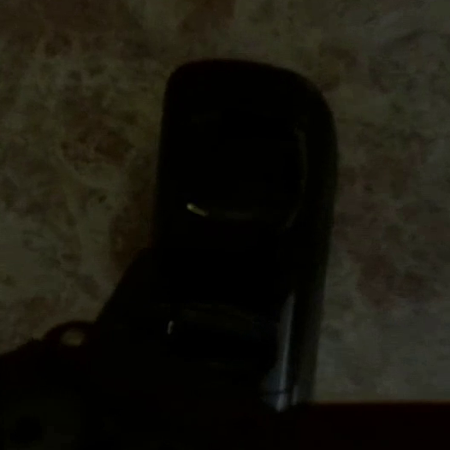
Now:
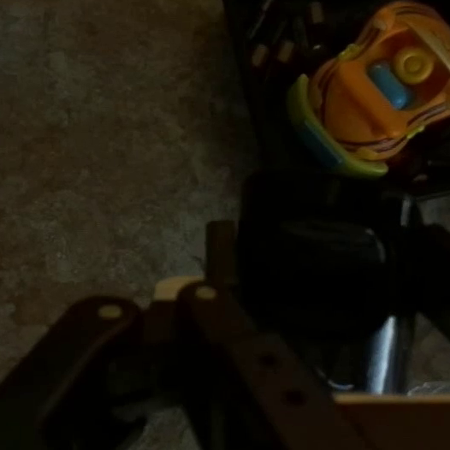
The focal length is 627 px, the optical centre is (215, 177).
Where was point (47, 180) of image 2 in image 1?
out of view
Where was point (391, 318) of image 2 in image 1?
moved
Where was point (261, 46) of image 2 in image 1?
out of view
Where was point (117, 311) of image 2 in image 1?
on the gripper
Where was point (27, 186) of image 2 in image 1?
out of view
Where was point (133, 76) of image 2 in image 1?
out of view
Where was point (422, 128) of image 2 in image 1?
out of view
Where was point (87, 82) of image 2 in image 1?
out of view
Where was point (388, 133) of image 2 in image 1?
out of view
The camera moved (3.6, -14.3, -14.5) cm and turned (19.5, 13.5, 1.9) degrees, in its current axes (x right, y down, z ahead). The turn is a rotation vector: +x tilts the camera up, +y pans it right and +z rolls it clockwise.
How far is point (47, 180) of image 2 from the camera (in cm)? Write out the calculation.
Same point in image 1: out of view, so can't triangulate
Depth ≈ 35.7 cm
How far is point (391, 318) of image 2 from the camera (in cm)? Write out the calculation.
Same point in image 1: it moved, so can't triangulate
Depth ≈ 15.1 cm
